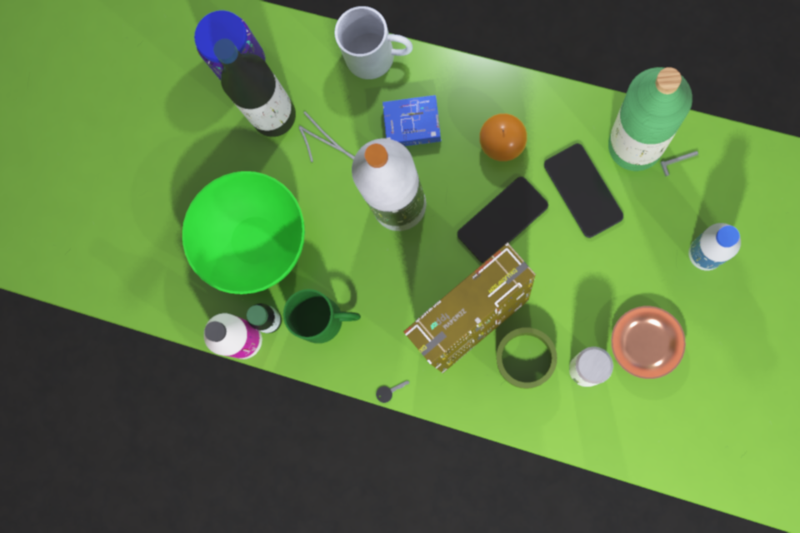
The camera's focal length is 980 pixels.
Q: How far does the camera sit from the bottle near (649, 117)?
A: Approx. 1.32 m
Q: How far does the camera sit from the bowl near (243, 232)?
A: Approx. 1.61 m
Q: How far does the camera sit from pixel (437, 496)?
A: Approx. 2.29 m
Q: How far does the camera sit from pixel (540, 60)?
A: Approx. 2.42 m
